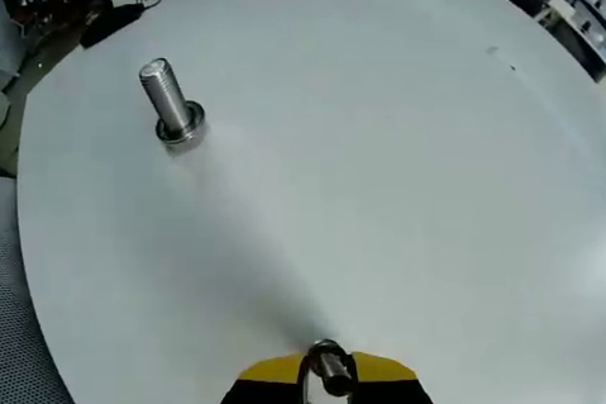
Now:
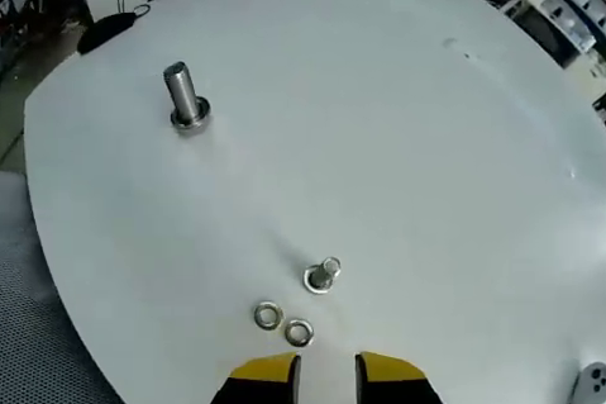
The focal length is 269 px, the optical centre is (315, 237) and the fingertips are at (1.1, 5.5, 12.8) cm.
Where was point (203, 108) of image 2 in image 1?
[195, 114]
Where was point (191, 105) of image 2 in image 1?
[179, 112]
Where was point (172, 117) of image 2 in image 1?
[158, 127]
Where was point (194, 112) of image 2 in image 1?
[183, 120]
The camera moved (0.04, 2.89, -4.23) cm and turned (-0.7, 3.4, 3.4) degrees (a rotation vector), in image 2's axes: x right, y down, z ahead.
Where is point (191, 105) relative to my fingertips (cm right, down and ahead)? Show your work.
Match in image 1: (179, 112)
Lens distortion: large, but it has little effect on this depth
Corrected for the turn = (179, 112) rotated by (0.7, -3.4, -3.4) degrees = (150, 113)
Disparity in x = 150 - 191 = -41 px
Pixels from centre = 150 - 315 = -165 px
Depth = (focal length × move right - pixels from centre × move ahead) / disparity = (269 × 0.04 - (-165) × (-4.23)) / (-41) = (10.76 - 697.95) / (-41) = -687.19 / (-41) = 16.8 cm
Right of the camera ≈ -9.3 cm
Down from the camera ≈ -9.8 cm
From the fingertips = (right, down, depth) - fingertips = (-9.3, -9.8, 16.8) - (1.1, 5.5, 12.8) = (-10.4, -15.3, 4.0) cm
Between the fingers? no
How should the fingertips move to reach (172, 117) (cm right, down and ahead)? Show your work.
Match in image 1: (158, 127)
Lens distortion: large, but it has little effect on this depth
Corrected for the turn = (158, 127) rotated by (0.7, -3.4, -3.4) degrees = (128, 129)
Disparity in x = 128 - 172 = -44 px
Pixels from centre = 128 - 315 = -187 px
Depth = (focal length × move right - pixels from centre × move ahead) / disparity = (269 × 0.04 - (-187) × (-4.23)) / (-44) = (10.76 - 791.01) / (-44) = -780.25 / (-44) = 17.7 cm
Right of the camera ≈ -11.4 cm
Down from the camera ≈ -9.6 cm
From the fingertips = (right, down, depth) - fingertips = (-11.4, -9.6, 17.7) - (1.1, 5.5, 12.8) = (-12.5, -15.1, 4.9) cm
Between the fingers? no
